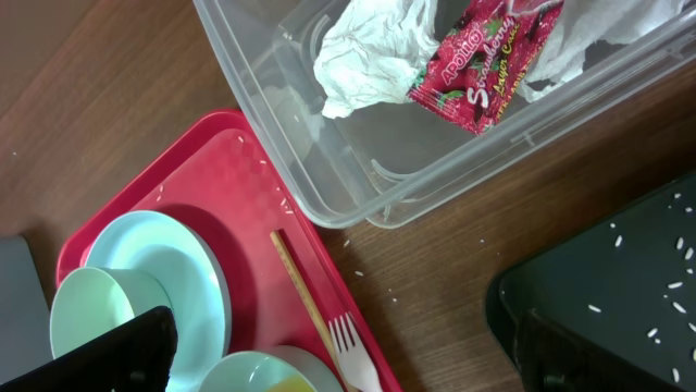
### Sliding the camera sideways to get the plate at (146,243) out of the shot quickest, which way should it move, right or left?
right

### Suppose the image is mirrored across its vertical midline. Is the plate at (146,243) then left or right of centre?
right

